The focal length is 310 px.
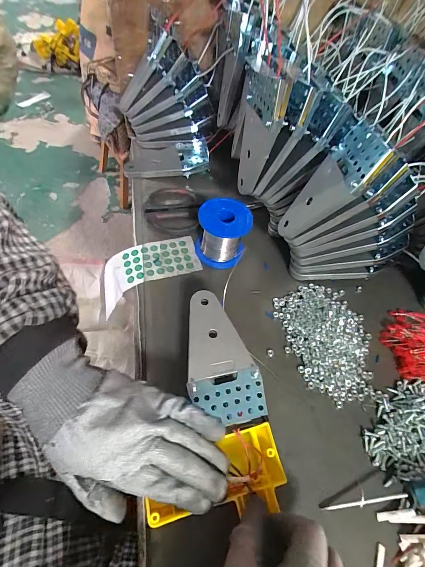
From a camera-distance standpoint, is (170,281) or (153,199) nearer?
(170,281)

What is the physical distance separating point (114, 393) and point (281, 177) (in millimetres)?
283

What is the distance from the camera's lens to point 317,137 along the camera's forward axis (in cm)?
30.8

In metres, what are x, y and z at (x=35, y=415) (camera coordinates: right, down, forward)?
(-0.131, 0.098, 0.228)

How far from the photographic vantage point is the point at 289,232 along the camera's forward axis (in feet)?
1.149

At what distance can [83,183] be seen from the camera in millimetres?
1738

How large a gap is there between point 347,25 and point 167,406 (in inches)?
20.05

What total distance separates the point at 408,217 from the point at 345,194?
10.2cm

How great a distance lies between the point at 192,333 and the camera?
311mm

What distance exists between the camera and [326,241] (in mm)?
352

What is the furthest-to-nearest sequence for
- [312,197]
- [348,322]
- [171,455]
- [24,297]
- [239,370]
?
[348,322] > [312,197] > [239,370] > [24,297] > [171,455]

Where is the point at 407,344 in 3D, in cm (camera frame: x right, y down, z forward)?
(23.0, 7.2, 36.3)

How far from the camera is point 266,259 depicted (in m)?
0.430

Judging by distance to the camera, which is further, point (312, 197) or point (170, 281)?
point (170, 281)

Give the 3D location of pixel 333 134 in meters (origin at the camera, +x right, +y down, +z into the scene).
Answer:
(0.121, -0.149, 0.308)

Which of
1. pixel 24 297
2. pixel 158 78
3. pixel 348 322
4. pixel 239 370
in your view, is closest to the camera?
pixel 24 297

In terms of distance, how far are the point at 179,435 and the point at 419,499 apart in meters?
0.209

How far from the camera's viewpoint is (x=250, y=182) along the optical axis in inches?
14.38

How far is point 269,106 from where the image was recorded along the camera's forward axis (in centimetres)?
28.8

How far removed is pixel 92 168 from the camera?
5.809ft

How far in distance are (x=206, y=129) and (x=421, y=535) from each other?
1.829 ft

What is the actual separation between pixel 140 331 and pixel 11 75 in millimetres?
2581

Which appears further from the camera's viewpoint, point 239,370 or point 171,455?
point 239,370
